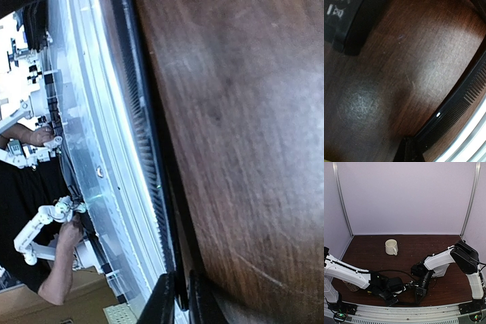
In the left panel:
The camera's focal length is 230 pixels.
Q: Please report the distance between the lens and the black comb at (156,168). Use m.
A: 0.086 m
Q: What distance separates the point at (9,308) from the black comb at (156,168) in m?
A: 2.768 m
Q: please estimate depth for the point at (0,72)
Use m.
A: 2.629 m
